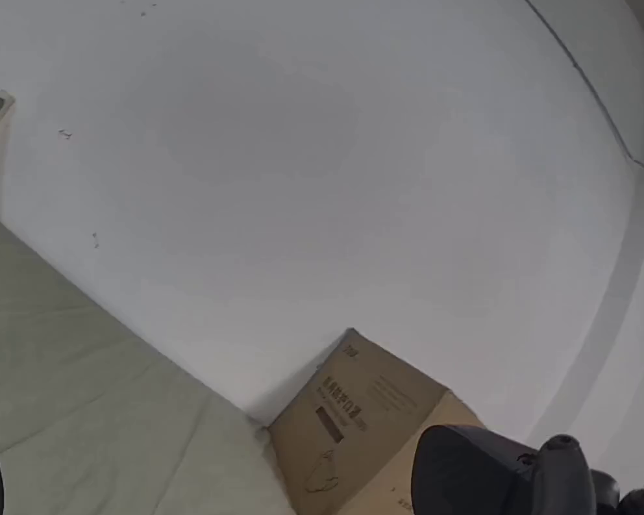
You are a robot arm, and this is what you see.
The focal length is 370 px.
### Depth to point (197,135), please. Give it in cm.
Depth: 117.0 centimetres.

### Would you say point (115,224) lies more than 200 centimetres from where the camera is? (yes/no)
no

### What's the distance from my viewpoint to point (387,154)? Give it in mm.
Its depth is about 1419 millimetres.

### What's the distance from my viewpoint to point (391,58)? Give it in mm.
That's 1418 millimetres.

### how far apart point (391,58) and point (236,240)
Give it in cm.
~99.6 centimetres

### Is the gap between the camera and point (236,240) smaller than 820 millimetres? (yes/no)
no

